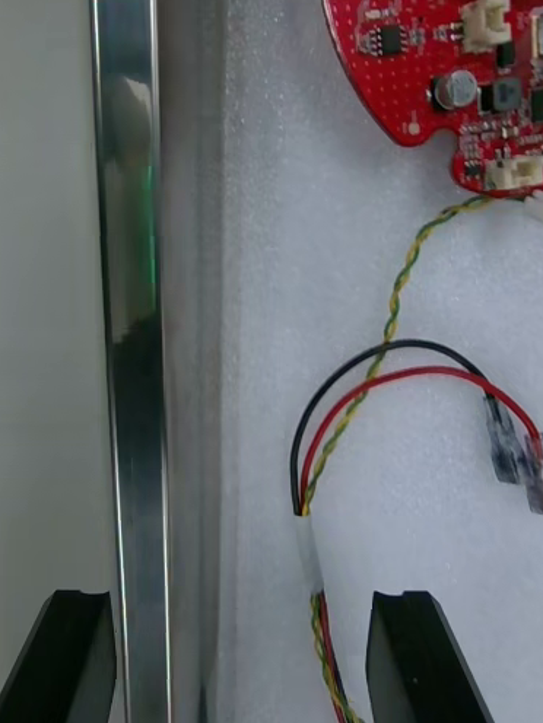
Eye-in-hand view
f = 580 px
How far does the metal tray near (124, 226) lie from the point of view of this shot in metres?
0.105 metres
Estimate how far from the lens the spot at pixel (362, 238) is. I need it in metres.
0.130 metres
i need the depth for the spot at pixel (206, 637)
I need it in metres.
0.163 metres
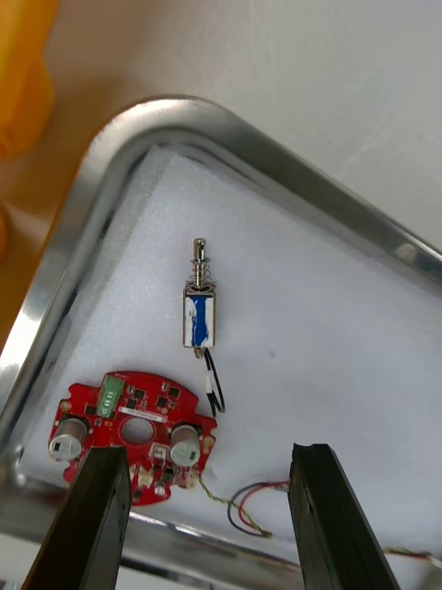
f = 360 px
How far does the round red circuit board near (129, 433) lie from the point of view of this shot in metres?
0.209 metres
Estimate how far from the lens the spot at pixel (90, 331) is. I need it in metres.
0.188 metres
i need the depth for the spot at pixel (278, 265)
I need it in metres.
0.179 metres
